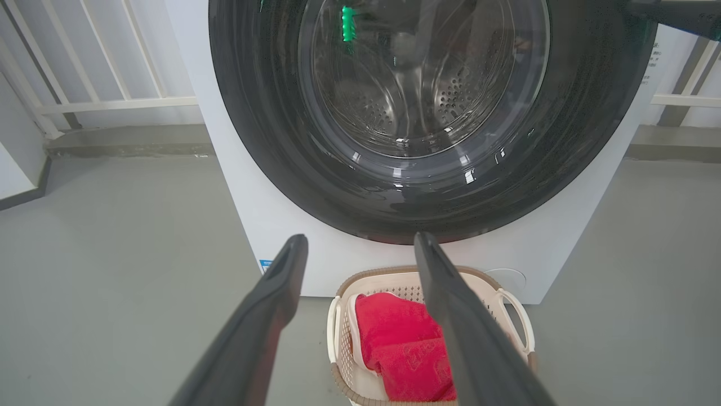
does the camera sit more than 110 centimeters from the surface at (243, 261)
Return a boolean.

false

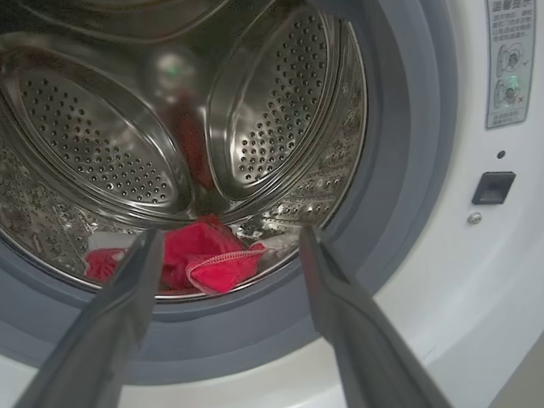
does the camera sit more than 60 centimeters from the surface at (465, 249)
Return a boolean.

false

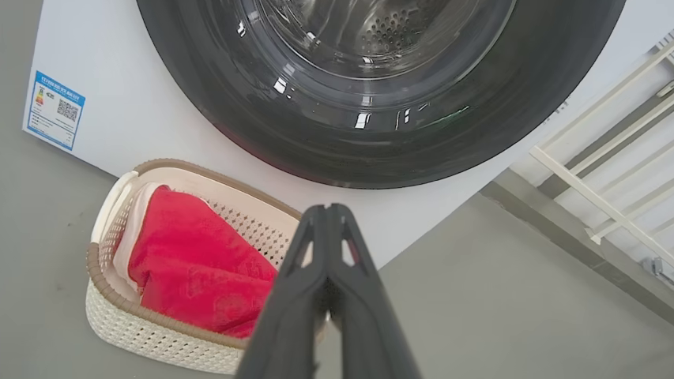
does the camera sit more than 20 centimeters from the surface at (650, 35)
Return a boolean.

true

